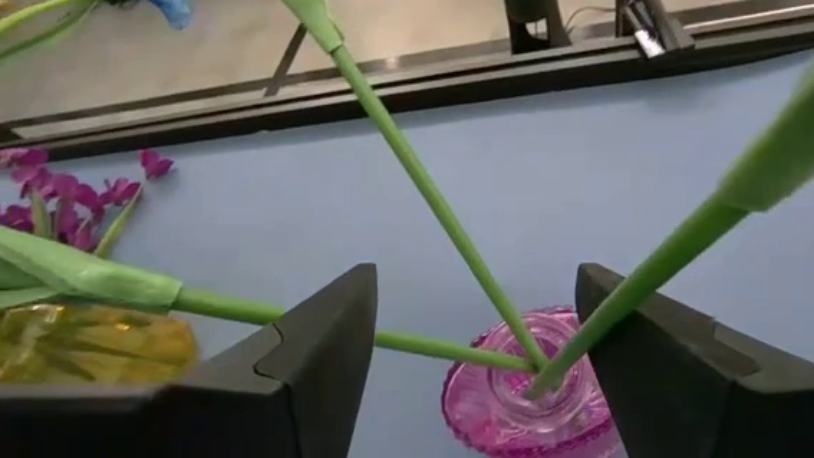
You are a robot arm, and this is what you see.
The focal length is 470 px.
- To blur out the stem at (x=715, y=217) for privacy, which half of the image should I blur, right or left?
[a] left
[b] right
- [b]
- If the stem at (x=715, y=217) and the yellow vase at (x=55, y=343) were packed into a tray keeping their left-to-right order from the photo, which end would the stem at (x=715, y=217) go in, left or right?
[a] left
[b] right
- [b]
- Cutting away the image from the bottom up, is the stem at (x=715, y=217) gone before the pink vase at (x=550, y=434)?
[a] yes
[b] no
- [b]
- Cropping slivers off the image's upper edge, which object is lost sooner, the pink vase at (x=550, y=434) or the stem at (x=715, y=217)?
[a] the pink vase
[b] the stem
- [b]
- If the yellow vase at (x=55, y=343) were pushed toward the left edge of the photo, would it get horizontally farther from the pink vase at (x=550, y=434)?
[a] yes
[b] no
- [a]
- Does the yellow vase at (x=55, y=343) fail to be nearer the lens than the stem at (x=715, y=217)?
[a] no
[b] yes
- [b]
